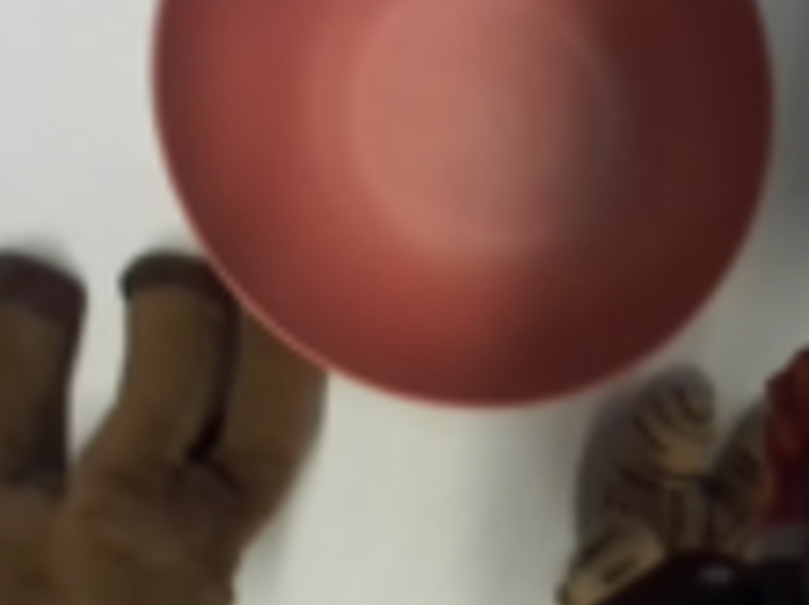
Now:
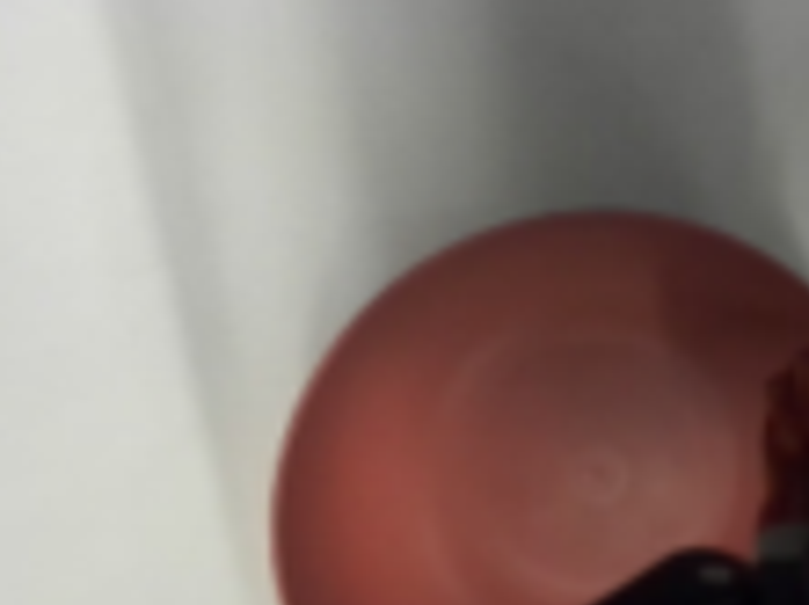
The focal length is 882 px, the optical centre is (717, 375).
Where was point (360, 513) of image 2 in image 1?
[256, 53]
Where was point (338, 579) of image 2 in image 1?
[215, 96]
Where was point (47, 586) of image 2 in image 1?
out of view
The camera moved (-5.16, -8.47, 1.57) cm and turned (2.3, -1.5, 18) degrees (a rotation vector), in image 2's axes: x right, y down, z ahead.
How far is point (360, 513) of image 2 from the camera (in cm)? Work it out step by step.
In image 1: (256, 53)
Lens distortion: small
With the camera's turn undone = (256, 53) rotated by (-2.3, 1.5, -18) degrees = (220, 246)
Disparity in y = 246 - 513 = -267 px
Pixels from centre = 246 - 375 = -129 px
Depth = (focal length * move down - pixels from centre * move ahead) / disparity = (882 * (-8.47) - (-129) * 1.57) / (-267) = (-7470.54 - (-202.53)) / (-267) = -7268.01 / (-267) = 27.2 cm
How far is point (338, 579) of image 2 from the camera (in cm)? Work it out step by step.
In image 1: (215, 96)
Lens distortion: small
With the camera's turn undone = (215, 96) rotated by (-2.3, 1.5, -18) degrees = (194, 298)
Disparity in y = 298 - 579 = -281 px
Pixels from centre = 298 - 375 = -77 px
Depth = (focal length * move down - pixels from centre * move ahead) / disparity = (882 * (-8.47) - (-77) * 1.57) / (-281) = (-7470.54 - (-120.89)) / (-281) = -7349.65 / (-281) = 26.2 cm
